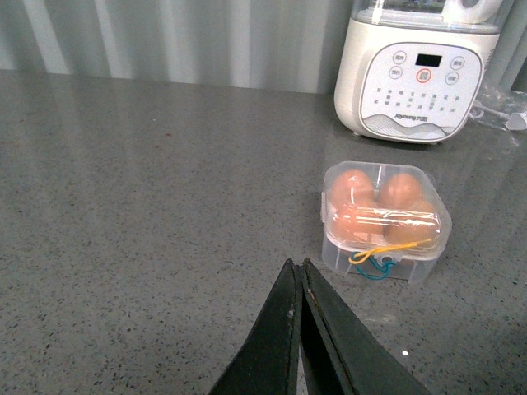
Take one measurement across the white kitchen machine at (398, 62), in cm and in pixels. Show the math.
Actual size ≈ 19.7 cm
Edges: (342, 54), (482, 76)
Apparent size = √((482 - 342)² + (76 - 54)²) = 142 px
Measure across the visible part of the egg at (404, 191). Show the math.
Actual size ≈ 3.8 cm
Edges: (380, 191), (422, 191)
Apparent size = 422 - 380 = 42 px
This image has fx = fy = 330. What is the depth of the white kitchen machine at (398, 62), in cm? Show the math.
Distance from the camera = focal length × actual size / apparent size = 330 × 19.7 / 142 = 45.8 cm
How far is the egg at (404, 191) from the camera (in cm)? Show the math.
Distance from the camera = focal length × actual size / apparent size = 330 × 3.8 / 42 = 29.9 cm
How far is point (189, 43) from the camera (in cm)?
72.1
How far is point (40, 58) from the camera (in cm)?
76.2
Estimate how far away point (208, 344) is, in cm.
23.1
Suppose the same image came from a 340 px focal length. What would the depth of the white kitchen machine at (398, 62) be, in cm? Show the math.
Distance from the camera = focal length × actual size / apparent size = 340 × 19.7 / 142 = 47.2 cm
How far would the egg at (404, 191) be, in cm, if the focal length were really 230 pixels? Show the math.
Distance from the camera = focal length × actual size / apparent size = 230 × 3.8 / 42 = 20.8 cm
